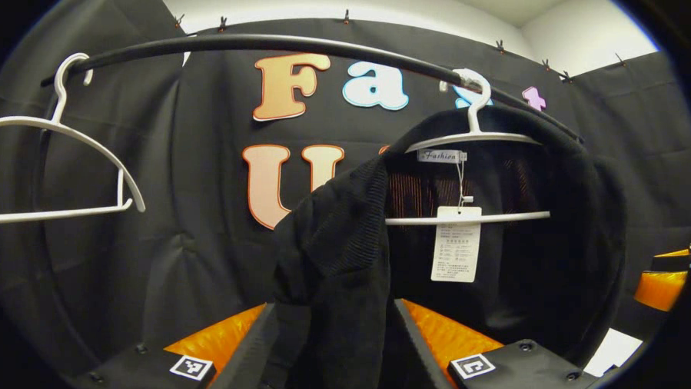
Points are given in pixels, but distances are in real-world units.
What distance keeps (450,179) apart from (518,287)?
0.547ft

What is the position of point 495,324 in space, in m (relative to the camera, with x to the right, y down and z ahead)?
(0.177, 0.171, 0.210)

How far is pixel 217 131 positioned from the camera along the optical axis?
81.6 cm

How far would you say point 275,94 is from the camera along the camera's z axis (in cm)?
81.5

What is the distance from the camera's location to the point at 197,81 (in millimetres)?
764

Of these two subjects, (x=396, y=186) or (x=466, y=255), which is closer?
(x=466, y=255)

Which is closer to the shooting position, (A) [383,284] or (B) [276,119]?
(A) [383,284]

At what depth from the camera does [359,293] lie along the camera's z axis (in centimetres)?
21.2

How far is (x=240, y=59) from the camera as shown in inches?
32.22

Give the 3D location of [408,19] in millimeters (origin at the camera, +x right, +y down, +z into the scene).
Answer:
(314, -944, 861)

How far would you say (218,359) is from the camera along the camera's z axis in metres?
0.070

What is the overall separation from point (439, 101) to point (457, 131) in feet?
2.328

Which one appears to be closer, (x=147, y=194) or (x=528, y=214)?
(x=528, y=214)

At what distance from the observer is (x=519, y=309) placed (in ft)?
0.666

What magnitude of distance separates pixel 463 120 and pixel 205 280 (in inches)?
37.53

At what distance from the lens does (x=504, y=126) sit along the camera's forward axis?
0.727ft

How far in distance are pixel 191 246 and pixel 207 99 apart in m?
0.642

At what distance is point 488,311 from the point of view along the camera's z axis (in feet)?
0.715

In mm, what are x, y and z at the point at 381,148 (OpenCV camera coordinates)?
(121, -172, 799)

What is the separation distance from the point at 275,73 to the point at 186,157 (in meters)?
0.494

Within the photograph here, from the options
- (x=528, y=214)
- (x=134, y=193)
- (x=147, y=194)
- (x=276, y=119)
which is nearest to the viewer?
(x=528, y=214)

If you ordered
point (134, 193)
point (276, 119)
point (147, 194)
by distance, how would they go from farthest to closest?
point (276, 119) → point (147, 194) → point (134, 193)

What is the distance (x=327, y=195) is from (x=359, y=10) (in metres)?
1.165
